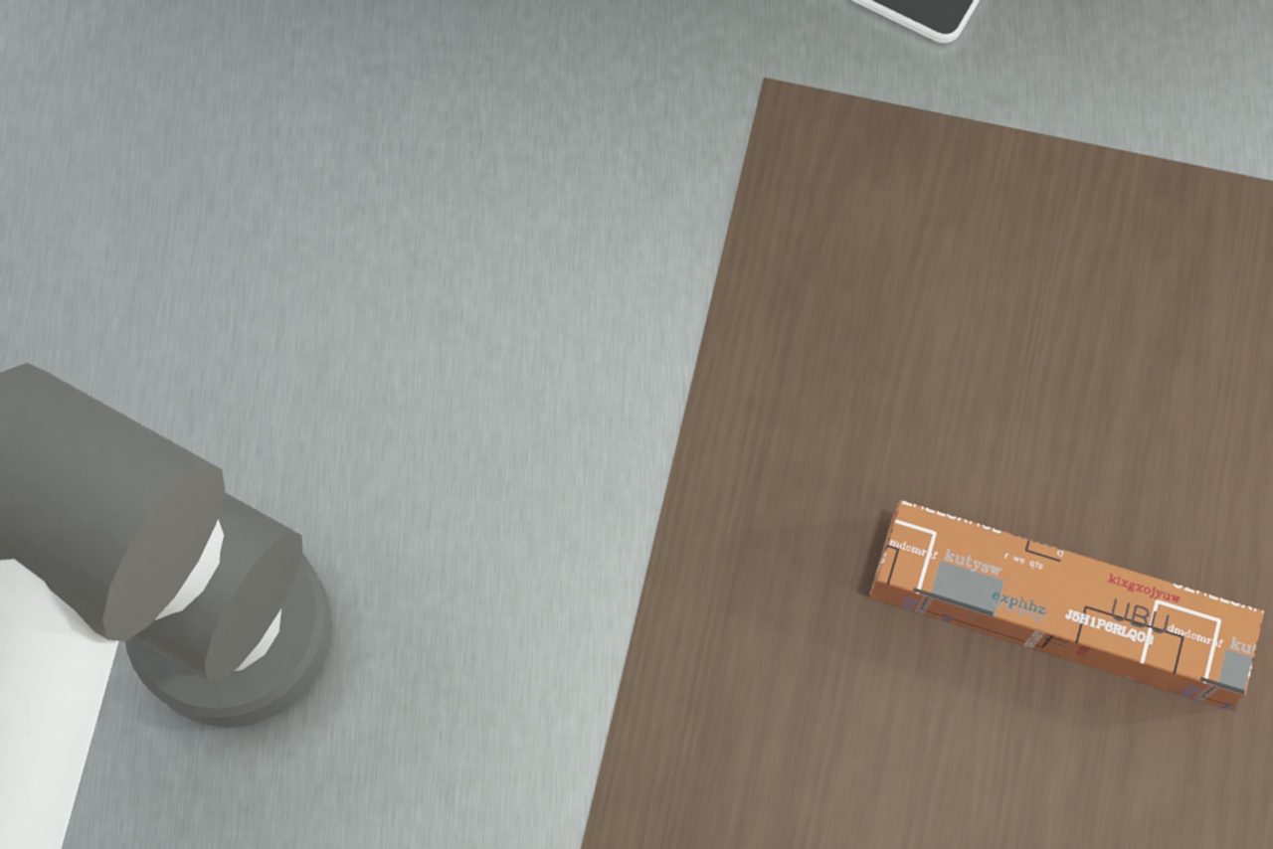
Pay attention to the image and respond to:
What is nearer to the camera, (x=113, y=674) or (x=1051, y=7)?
(x=113, y=674)

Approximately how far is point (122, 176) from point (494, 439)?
0.276 metres

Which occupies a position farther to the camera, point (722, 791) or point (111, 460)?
point (722, 791)

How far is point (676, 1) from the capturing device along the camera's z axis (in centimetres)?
119.0

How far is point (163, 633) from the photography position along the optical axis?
895 mm

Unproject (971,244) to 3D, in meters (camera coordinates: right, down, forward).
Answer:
(0.194, -0.105, 1.134)

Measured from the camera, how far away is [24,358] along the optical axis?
1.113 m

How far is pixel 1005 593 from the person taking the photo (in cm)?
102.8

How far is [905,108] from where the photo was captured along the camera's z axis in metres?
1.163

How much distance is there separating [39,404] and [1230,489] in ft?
2.128

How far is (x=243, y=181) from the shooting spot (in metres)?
1.150

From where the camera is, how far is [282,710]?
1042 millimetres

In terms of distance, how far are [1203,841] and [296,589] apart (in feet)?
1.616

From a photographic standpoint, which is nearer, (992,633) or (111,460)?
(111,460)

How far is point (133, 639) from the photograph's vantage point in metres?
1.023

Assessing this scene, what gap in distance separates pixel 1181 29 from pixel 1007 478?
310 mm

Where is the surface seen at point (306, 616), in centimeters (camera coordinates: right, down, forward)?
(-17.3, 10.1, 102.7)

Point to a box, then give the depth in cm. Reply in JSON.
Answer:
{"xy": [1067, 604], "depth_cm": 102.5}
